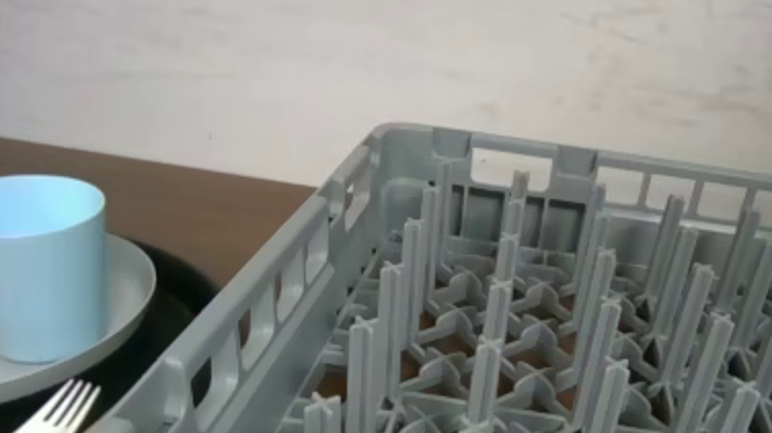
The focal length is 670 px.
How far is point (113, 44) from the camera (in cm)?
61.4
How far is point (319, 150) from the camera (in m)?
0.64
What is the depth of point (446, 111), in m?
0.60
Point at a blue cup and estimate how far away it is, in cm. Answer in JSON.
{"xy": [31, 321], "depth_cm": 34.7}
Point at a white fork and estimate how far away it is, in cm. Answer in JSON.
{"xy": [46, 431], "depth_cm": 31.9}
